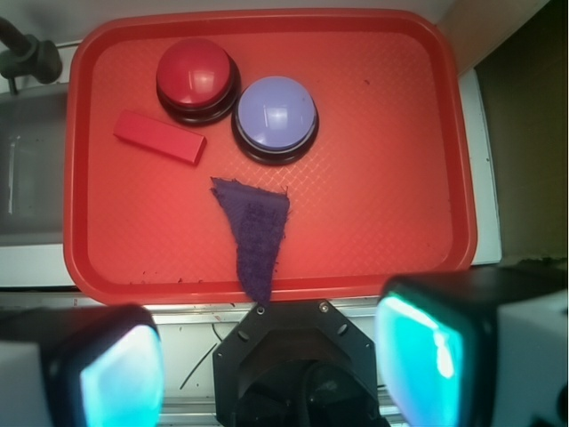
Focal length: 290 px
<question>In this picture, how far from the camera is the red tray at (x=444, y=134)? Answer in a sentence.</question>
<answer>The red tray at (x=444, y=134) is at a depth of 308 mm.</answer>
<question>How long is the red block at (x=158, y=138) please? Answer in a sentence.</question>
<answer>The longest side of the red block at (x=158, y=138) is approximately 93 mm.</answer>
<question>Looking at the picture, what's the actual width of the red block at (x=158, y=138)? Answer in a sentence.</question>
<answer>From the image, the width of the red block at (x=158, y=138) is estimated at 30 mm.</answer>
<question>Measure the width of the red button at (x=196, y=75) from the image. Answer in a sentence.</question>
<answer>The span of the red button at (x=196, y=75) from edge to edge is 77 mm.</answer>
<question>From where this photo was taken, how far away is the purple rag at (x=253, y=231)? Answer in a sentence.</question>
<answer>The camera sees the purple rag at (x=253, y=231) at a depth of 279 mm.</answer>
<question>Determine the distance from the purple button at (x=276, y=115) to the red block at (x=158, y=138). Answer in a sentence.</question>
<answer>Measured point to point, the purple button at (x=276, y=115) and the red block at (x=158, y=138) are 120 mm apart.</answer>
